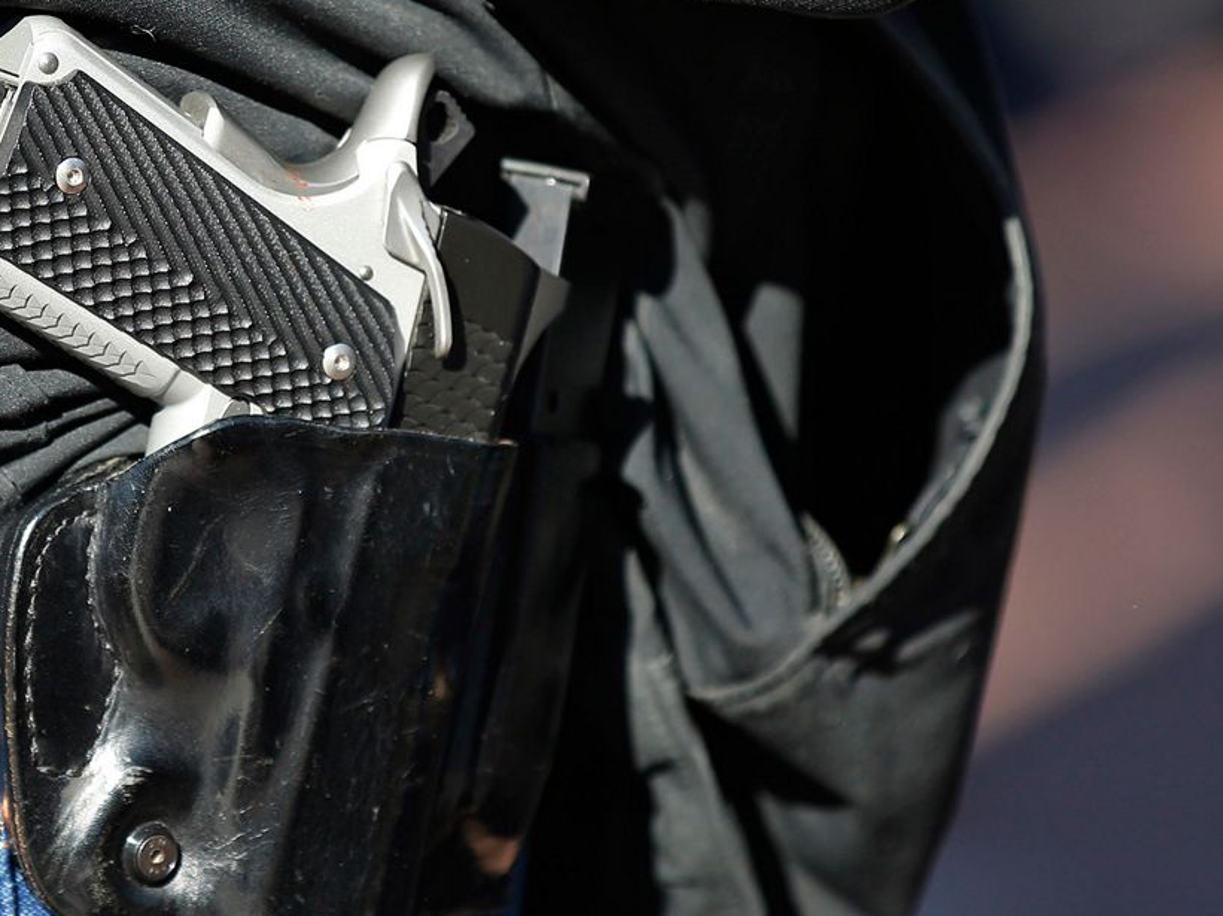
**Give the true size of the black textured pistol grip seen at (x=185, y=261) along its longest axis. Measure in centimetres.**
close to 9.4 cm

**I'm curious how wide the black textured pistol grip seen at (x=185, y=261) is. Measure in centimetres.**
It measures about 3.7 cm.

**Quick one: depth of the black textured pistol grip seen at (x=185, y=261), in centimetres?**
Roughly 49.6 cm from the viewpoint.

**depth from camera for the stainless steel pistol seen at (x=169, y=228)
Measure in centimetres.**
That's 49.4 cm.

